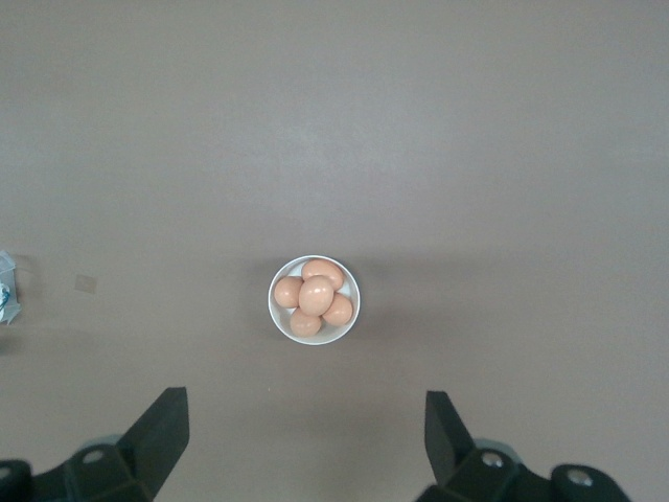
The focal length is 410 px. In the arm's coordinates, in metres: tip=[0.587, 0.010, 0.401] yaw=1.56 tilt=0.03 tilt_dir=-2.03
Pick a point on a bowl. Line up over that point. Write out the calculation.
Bowl: at (275, 312)
Where the gripper would land: (332, 269)
Offset right in the image ≈ -0.077 m
Offset up in the image ≈ -0.059 m
Image right, in the arm's axes = (cos(yaw), sin(yaw)) = (cos(1.56), sin(1.56)) = (0.011, 1.000)
Image up, in the arm's axes = (-sin(yaw), cos(yaw)) = (-1.000, 0.011)
Move = offset right × image right + offset up × image up = -0.077 × (0.011, 1.000) + (-0.059) × (-1.000, 0.011) = (0.058, -0.078) m
Goal = tip + move = (0.587, 0.010) + (0.058, -0.078) = (0.645, -0.068) m
Distance to move = √(0.058² + (-0.078)²) = 0.097 m
Lined up before the move (within 0.02 m)? 0.097 ≥ 0.02, so no
